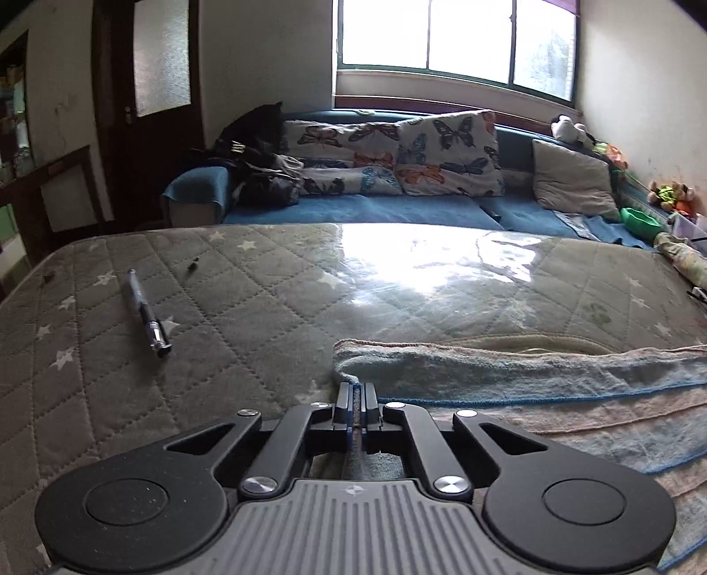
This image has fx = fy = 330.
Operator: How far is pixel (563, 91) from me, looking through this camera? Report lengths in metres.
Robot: 1.959
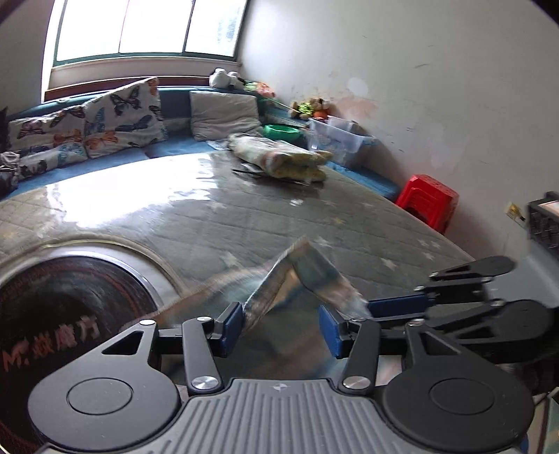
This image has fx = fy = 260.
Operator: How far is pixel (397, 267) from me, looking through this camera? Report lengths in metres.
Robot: 0.335
